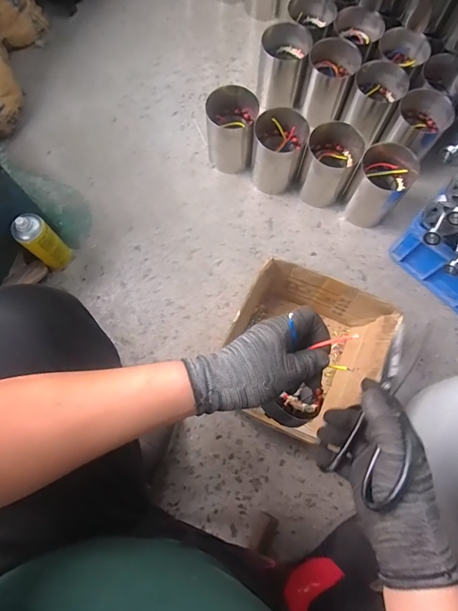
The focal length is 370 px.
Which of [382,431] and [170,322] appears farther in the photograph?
[170,322]

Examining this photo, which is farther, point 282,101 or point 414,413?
point 282,101

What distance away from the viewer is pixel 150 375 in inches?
13.43

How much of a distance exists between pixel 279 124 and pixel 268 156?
0.07 meters

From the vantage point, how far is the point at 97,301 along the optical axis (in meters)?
0.85

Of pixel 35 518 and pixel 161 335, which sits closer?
pixel 35 518

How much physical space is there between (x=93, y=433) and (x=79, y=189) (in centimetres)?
78.7

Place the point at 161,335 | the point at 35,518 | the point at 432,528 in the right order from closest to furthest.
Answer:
the point at 432,528
the point at 35,518
the point at 161,335

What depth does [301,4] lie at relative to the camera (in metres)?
0.93

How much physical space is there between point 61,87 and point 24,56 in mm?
132

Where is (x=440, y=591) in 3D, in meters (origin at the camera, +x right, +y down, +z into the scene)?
(0.168, 0.228, 0.298)

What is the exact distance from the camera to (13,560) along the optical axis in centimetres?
35.9

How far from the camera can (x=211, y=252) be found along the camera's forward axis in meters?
0.90

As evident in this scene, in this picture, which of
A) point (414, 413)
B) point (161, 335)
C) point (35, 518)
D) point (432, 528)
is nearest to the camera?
point (432, 528)

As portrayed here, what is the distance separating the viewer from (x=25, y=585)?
30.7cm

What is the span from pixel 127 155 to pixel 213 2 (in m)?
0.62

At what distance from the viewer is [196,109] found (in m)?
1.01

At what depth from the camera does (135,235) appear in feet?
2.94

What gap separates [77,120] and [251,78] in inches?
19.45

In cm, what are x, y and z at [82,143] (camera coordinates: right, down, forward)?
(-37.9, -42.0, 97.0)

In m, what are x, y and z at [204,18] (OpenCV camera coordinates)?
(-0.076, -0.910, 1.186)

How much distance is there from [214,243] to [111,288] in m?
0.26

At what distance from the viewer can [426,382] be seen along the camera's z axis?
800 millimetres
